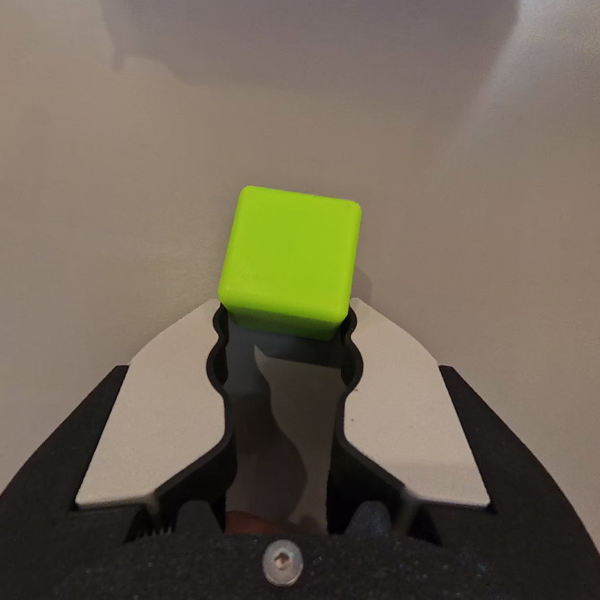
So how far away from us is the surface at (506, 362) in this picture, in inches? 5.6 inches.
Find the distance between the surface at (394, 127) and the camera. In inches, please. 6.8 inches.
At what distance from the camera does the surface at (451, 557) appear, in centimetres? 4.7 centimetres.
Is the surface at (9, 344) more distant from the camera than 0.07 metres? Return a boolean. True
